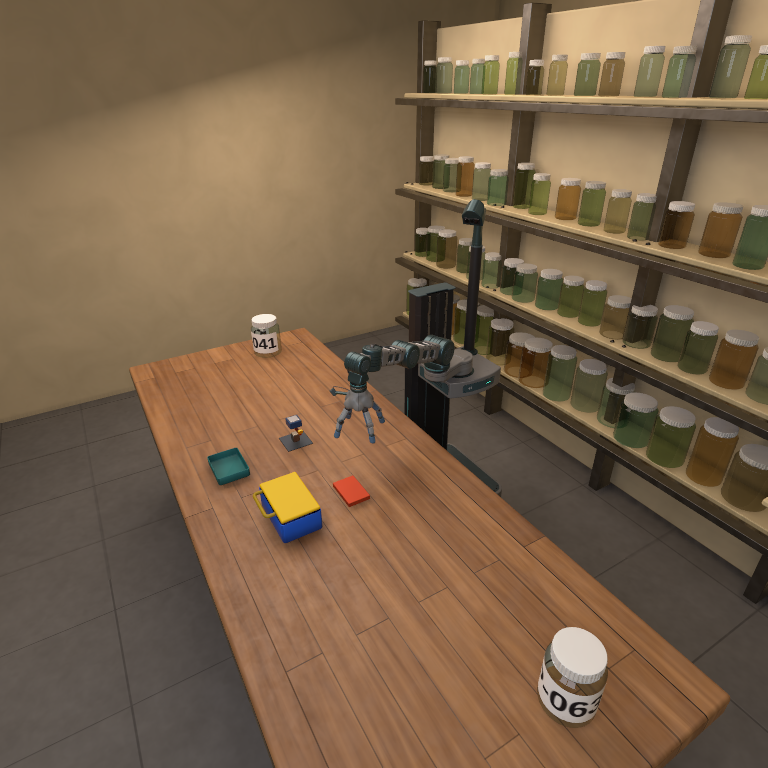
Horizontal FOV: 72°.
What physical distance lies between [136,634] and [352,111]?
3.776m

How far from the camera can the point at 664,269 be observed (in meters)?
2.201

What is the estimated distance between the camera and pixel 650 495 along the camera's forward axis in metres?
2.903

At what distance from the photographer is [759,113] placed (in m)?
1.771

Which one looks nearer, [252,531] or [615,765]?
[615,765]

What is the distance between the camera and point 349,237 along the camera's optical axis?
4.570 metres

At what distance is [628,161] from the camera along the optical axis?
8.240 ft

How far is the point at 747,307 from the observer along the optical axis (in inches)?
87.56

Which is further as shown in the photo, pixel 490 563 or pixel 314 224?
pixel 314 224

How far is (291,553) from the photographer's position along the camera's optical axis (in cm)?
167.3

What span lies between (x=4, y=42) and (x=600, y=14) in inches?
124.78

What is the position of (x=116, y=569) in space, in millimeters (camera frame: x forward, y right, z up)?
(2635, -1326, -920)

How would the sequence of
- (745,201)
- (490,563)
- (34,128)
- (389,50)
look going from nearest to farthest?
(490,563)
(745,201)
(34,128)
(389,50)

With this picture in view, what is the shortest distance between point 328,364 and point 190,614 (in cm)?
134.3

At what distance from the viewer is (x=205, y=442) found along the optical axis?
7.205 ft

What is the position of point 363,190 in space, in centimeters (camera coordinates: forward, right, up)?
(445.2, -17.2, 162.1)

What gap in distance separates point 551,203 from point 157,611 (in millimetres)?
2891

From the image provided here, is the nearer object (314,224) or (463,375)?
(463,375)

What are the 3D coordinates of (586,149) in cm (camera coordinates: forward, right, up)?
(268.9, 102.5, 118.7)

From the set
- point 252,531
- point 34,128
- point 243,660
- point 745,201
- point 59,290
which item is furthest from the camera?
point 59,290

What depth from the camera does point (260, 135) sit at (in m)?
3.860

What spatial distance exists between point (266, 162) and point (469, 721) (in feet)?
12.502

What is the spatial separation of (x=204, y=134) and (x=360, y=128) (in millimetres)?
1223
